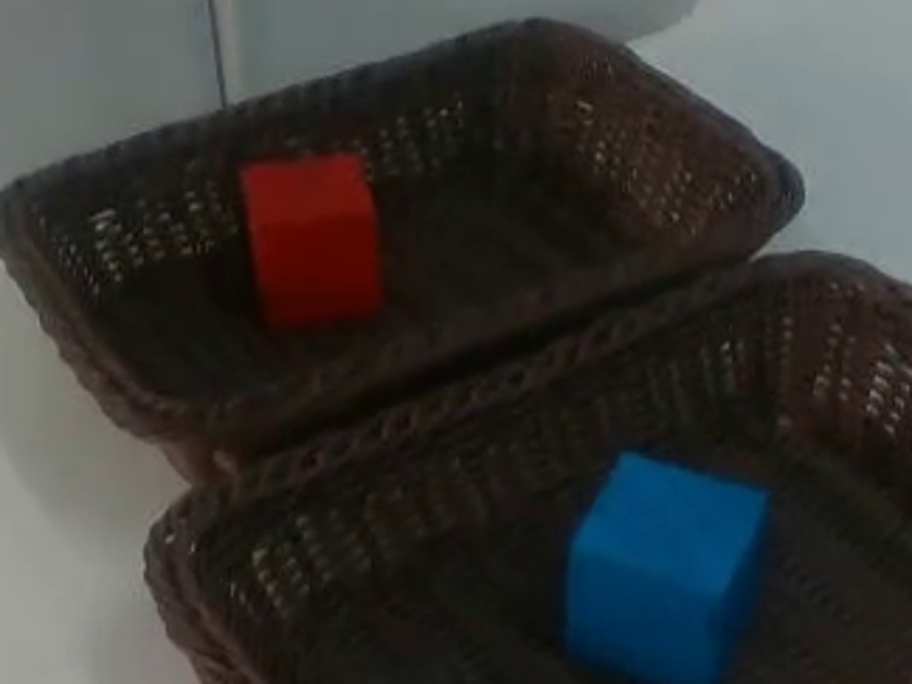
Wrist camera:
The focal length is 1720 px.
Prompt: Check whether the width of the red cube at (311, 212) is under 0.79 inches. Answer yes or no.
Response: No

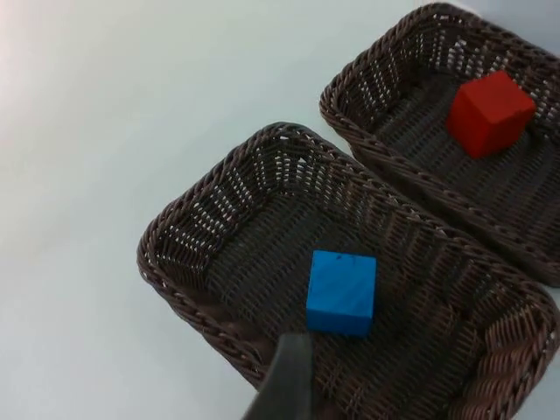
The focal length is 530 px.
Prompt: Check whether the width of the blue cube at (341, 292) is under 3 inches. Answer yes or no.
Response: Yes

